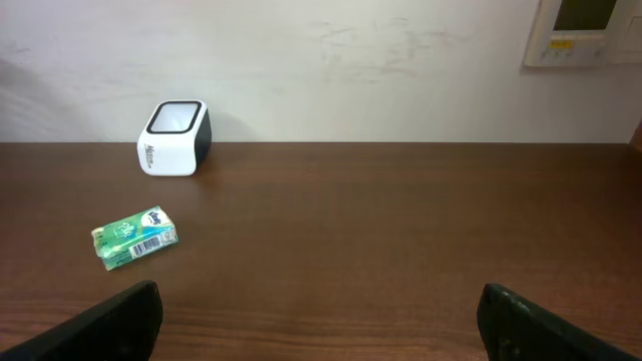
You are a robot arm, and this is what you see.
Input: Which way is the teal packet from the gripper, left or right?
Output: Left.
Input: Still short of the teal packet after the jaws advance 30 cm straight ahead? Answer yes or no.
Output: No.
